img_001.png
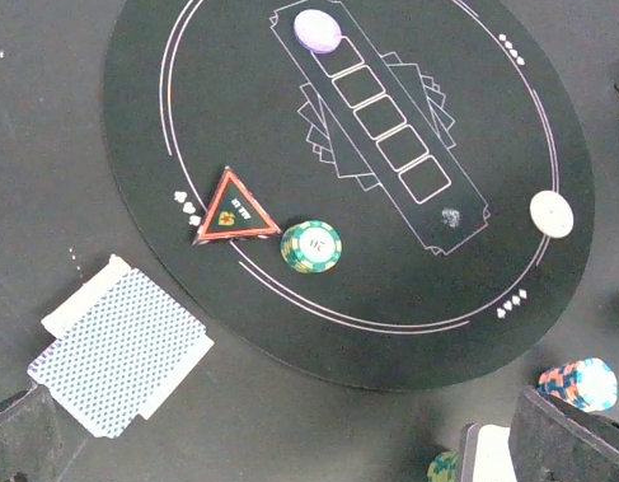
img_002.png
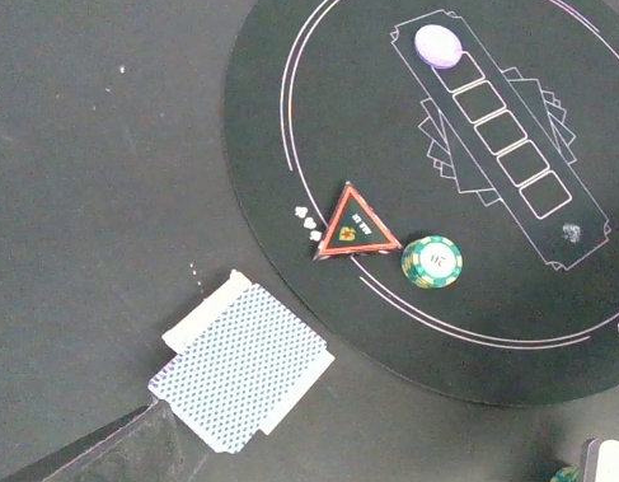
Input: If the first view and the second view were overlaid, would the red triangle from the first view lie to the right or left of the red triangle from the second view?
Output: Left.
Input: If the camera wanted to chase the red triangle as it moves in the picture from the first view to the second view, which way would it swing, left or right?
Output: Right.
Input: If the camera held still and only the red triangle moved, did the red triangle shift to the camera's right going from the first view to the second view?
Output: Yes.
